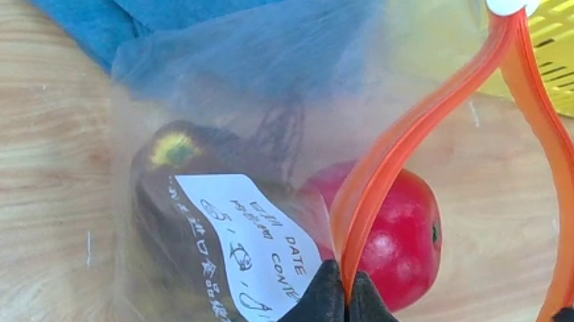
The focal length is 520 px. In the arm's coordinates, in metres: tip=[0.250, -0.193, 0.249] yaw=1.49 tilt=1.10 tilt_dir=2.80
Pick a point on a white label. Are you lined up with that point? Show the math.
White label: pixel (271, 257)
Spot straight below the gripper: (196, 290)
Gap right in the image ≈ -0.012 m, after correcting for the viewing angle (in raw pixels, the point is right of the landing spot)
Gap up in the image ≈ 0.008 m
Image right, in the arm's axes = (cos(yaw), sin(yaw)) = (cos(1.49), sin(1.49)) = (0.081, 0.997)
Image up, in the arm's axes = (-sin(yaw), cos(yaw)) = (-0.997, 0.081)
Move = gap right × image right + gap up × image up = -0.012 × (0.081, 0.997) + 0.008 × (-0.997, 0.081) = (-0.009, -0.011) m
New position = tip + move = (0.250, -0.193) + (-0.009, -0.011) = (0.241, -0.204) m
Distance to move = √((-0.009)² + (-0.011)²) = 0.014 m
Lined up (within 0.02 m)? 0.014 < 0.02, so yes
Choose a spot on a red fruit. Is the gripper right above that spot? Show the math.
Red fruit: pixel (400, 257)
Spot straight below the gripper: (196, 290)
Gap right in the image ≈ 0.049 m
Gap up in the image ≈ 0.013 m
Image right, in the arm's axes = (cos(yaw), sin(yaw)) = (cos(1.49), sin(1.49)) = (0.081, 0.997)
Image up, in the arm's axes = (-sin(yaw), cos(yaw)) = (-0.997, 0.081)
Move = gap right × image right + gap up × image up = 0.049 × (0.081, 0.997) + 0.013 × (-0.997, 0.081) = (-0.009, 0.050) m
New position = tip + move = (0.250, -0.193) + (-0.009, 0.050) = (0.241, -0.143) m
Distance to move = √((-0.009)² + 0.050²) = 0.051 m
Lined up (within 0.02 m)? 0.051 ≥ 0.02, so no
